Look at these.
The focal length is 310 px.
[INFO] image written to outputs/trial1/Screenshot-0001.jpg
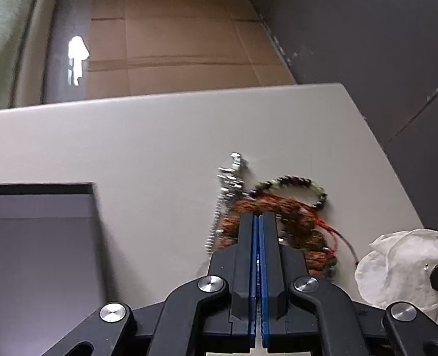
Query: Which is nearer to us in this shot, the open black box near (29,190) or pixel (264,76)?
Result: open black box near (29,190)
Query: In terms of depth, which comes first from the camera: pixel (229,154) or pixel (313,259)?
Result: pixel (313,259)
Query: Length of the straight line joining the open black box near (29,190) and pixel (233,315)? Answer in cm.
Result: 16.3
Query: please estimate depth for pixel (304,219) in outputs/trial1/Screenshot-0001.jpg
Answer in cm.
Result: 24.5
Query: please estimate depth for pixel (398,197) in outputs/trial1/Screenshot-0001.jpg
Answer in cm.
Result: 30.9
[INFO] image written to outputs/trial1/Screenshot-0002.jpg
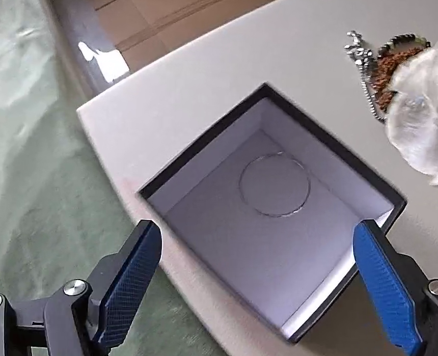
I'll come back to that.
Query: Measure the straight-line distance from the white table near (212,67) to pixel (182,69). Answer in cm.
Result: 2.7
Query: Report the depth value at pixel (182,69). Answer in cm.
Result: 26.5
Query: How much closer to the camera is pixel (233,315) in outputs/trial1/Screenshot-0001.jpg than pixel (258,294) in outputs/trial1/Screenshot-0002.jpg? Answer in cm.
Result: 11.8
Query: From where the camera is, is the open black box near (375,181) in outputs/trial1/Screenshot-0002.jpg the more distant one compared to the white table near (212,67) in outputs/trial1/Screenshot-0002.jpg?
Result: No.
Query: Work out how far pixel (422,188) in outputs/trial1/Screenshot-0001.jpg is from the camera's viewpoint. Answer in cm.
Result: 62.9
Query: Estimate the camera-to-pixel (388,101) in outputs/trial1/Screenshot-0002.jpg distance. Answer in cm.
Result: 23.1
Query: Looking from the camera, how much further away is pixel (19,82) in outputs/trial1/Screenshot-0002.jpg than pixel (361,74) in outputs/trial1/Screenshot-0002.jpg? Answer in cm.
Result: 4.0
